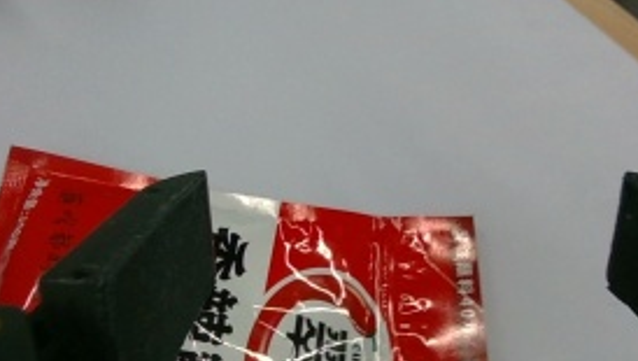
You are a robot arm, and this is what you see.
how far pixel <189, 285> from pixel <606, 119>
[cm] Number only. 34.2
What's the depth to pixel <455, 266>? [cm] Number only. 24.3
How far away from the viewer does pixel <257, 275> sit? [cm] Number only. 24.2
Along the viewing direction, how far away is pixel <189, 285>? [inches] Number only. 3.4
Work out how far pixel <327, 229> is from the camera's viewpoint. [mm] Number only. 259
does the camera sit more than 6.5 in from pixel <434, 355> yes
